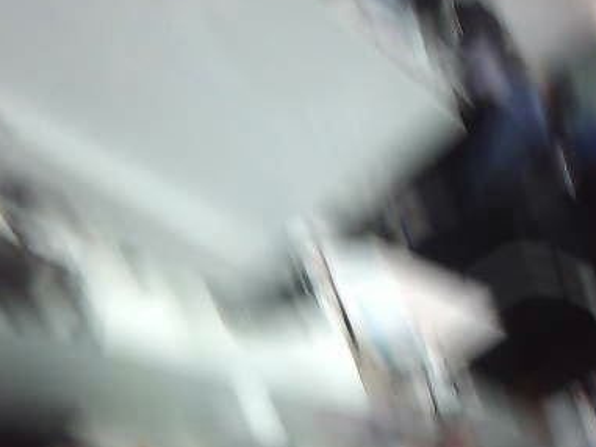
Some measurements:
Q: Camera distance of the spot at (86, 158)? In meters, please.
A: About 0.658 m.
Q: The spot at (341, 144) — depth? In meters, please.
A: About 0.683 m.
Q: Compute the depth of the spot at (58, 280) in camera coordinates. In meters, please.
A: About 0.585 m.
